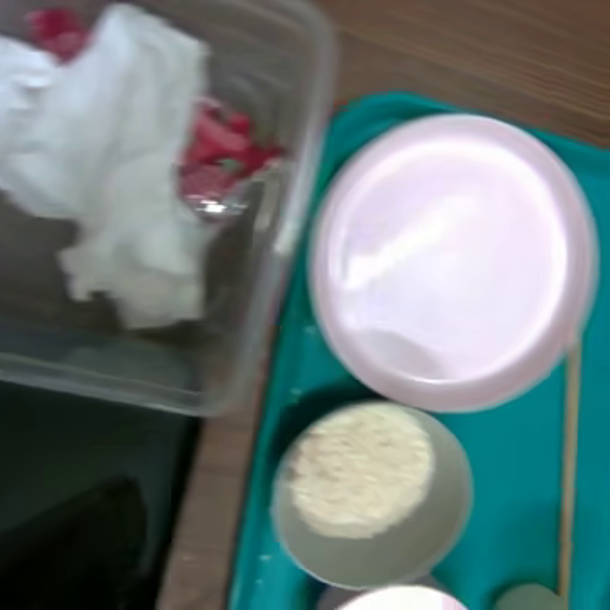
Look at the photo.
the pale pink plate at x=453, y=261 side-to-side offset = Right by 4.2 centimetres.
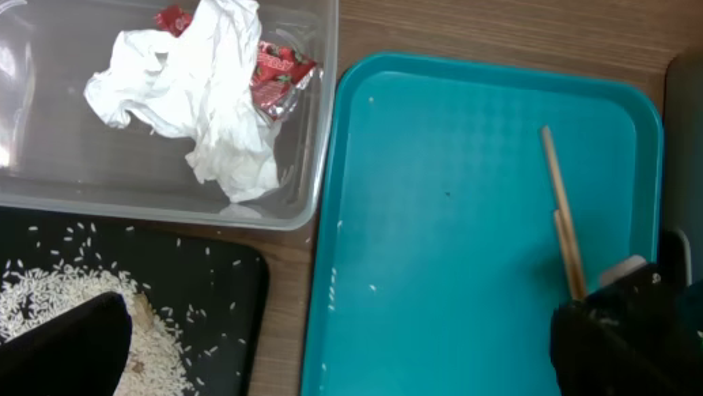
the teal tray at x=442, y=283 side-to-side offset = Right by 8.9 centimetres.
